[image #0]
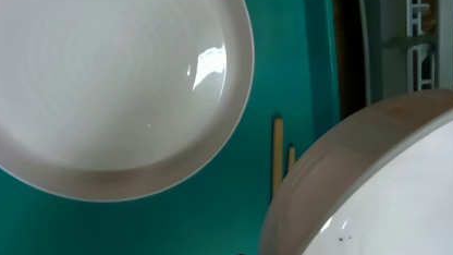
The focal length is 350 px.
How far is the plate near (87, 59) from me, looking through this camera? Roughly 0.240 m.
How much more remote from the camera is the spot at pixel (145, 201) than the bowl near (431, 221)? Roughly 0.151 m.
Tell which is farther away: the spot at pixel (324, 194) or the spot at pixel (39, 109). The spot at pixel (39, 109).
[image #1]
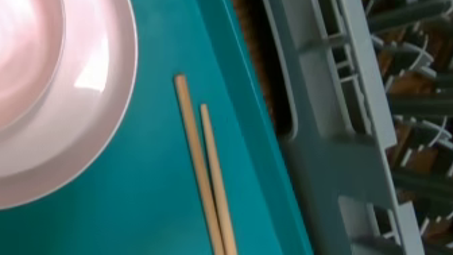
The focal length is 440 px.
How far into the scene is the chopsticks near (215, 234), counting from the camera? Roughly 0.291 m.
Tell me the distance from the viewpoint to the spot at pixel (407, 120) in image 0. Roughly 0.067 m.
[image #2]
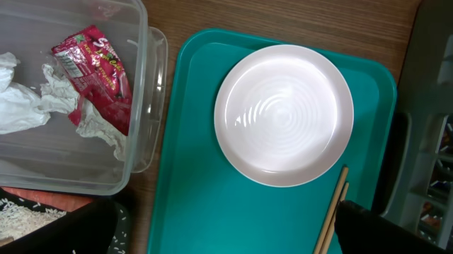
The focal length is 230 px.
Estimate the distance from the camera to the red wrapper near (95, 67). Roughly 0.276 m.
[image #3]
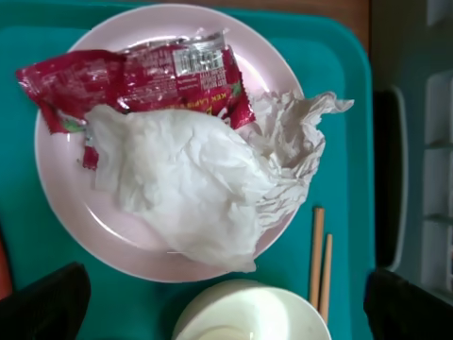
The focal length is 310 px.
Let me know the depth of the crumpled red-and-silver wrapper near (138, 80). Roughly 0.196 m.
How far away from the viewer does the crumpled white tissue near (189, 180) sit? Roughly 0.188 m.
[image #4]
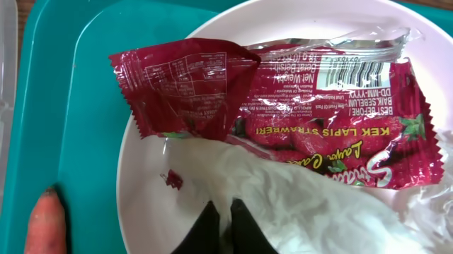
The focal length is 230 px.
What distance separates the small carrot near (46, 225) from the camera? Roughly 0.113 m.
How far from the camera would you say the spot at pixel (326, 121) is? Roughly 0.108 m.
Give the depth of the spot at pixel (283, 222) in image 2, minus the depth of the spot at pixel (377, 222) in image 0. 0.230 m.
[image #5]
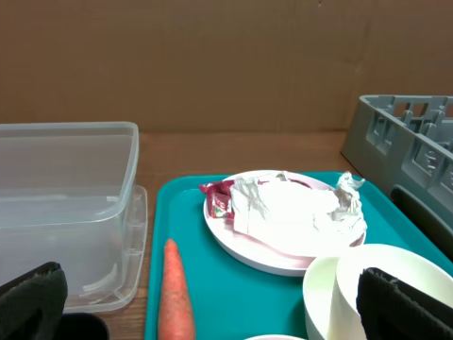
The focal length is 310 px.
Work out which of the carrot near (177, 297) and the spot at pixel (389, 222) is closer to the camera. The carrot near (177, 297).
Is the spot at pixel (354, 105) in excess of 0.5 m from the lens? Yep.
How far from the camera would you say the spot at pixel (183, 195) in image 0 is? Roughly 0.261 m.
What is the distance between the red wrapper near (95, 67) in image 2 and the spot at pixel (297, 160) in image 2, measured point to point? Roughly 0.288 m.
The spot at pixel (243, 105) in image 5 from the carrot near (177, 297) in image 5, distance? Roughly 0.428 m.
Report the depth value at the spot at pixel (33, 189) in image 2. Roughly 0.287 m.
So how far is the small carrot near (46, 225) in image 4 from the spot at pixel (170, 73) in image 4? Roughly 0.099 m.
